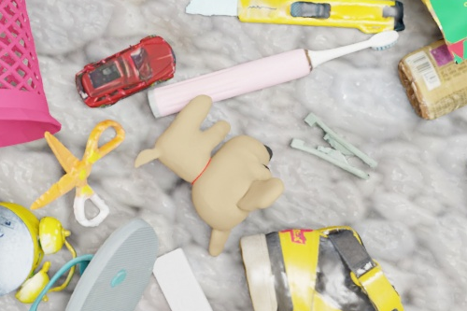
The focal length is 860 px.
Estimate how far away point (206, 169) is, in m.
0.674
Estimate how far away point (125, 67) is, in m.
0.737
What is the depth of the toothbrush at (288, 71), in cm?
74.5
